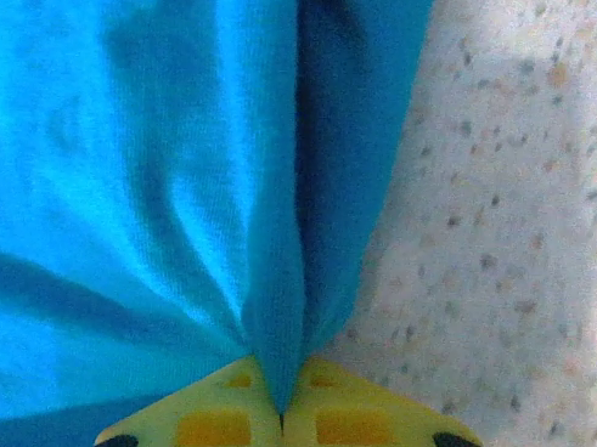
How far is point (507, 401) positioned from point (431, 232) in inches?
1.37

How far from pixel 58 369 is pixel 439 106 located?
0.11 metres

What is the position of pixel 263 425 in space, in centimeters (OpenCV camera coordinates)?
(-0.5, 2.8, 6.6)

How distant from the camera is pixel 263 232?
3.68 inches

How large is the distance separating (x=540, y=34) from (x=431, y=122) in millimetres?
25

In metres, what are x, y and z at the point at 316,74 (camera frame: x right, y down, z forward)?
(0.004, -0.030, 0.094)

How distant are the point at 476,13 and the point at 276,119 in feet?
0.15

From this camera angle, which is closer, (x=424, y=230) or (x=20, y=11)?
(x=424, y=230)

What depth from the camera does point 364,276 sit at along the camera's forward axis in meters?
0.10

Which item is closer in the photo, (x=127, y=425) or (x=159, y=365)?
(x=127, y=425)

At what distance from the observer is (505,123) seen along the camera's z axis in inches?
3.65

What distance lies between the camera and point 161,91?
0.344 feet

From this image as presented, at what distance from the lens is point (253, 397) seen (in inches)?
2.92

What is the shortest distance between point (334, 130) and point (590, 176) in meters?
0.05

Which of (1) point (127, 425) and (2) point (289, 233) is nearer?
(1) point (127, 425)

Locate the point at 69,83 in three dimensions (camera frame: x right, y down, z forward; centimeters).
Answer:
(-5.6, -3.4, 11.3)

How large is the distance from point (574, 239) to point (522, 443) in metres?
0.04

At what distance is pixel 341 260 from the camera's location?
0.09 metres

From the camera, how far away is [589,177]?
0.09m

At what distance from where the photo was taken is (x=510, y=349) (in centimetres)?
9.2

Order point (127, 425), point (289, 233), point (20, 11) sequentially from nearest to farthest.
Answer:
point (127, 425) → point (289, 233) → point (20, 11)

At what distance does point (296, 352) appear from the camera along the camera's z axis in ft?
0.28

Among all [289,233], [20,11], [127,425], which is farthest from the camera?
[20,11]
